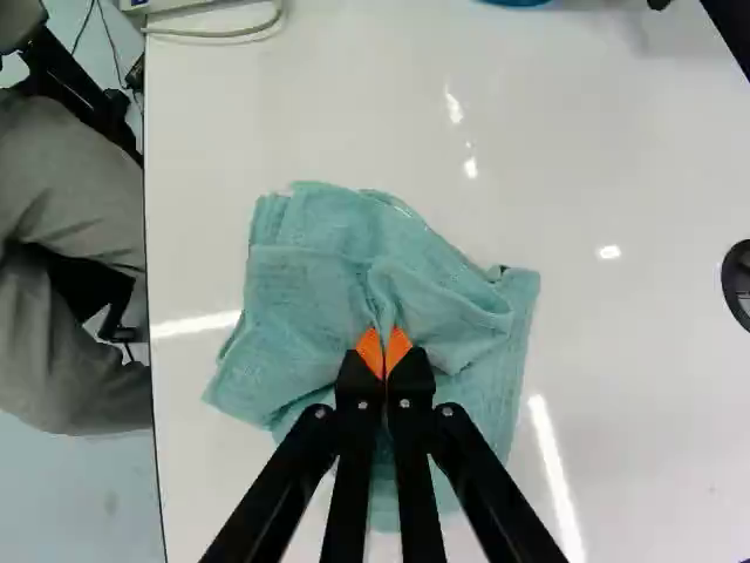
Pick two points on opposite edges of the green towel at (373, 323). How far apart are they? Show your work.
Real size ≈ 19.3 cm
Edges: (243, 301), (524, 349)
Size in pixels = √((524 - 243)² + (349 - 301)²) = 285 px
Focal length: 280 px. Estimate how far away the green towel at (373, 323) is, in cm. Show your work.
Depth = focal length · real size / size in pixels = 280 · 19.3 / 285 = 19.0 cm
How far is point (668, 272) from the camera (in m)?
0.222
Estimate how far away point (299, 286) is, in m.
0.182
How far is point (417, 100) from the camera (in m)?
0.253
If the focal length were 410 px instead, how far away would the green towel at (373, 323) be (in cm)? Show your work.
Depth = focal length · real size / size in pixels = 410 · 19.3 / 285 = 27.8 cm
